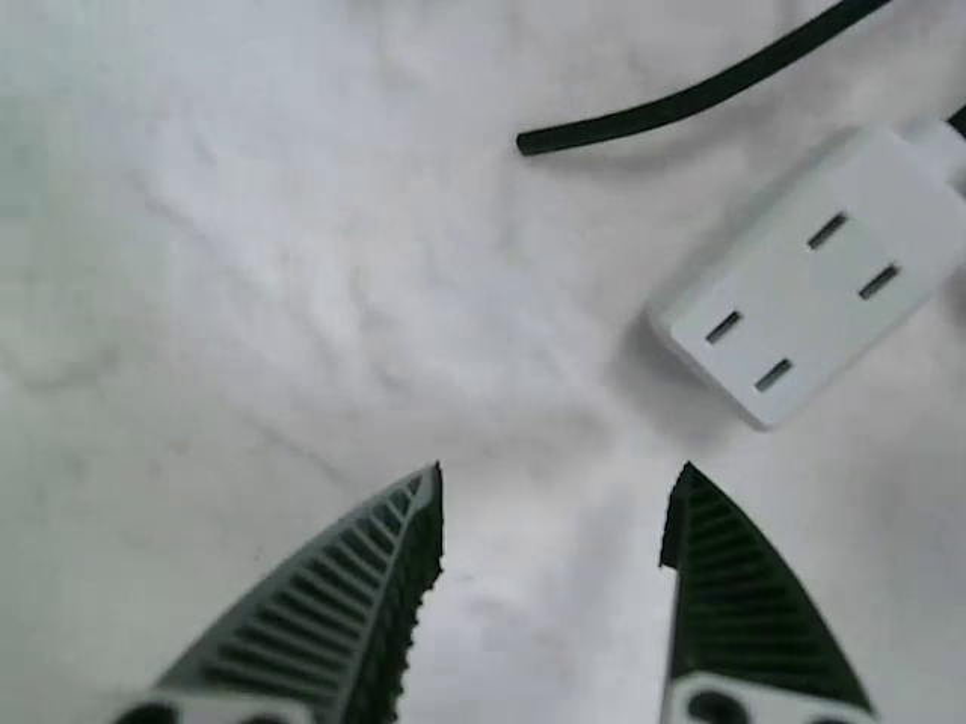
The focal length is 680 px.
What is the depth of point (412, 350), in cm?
13.5
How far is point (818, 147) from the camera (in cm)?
11.8
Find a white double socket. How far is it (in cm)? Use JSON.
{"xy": [815, 294], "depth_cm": 12.1}
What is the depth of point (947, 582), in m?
0.140
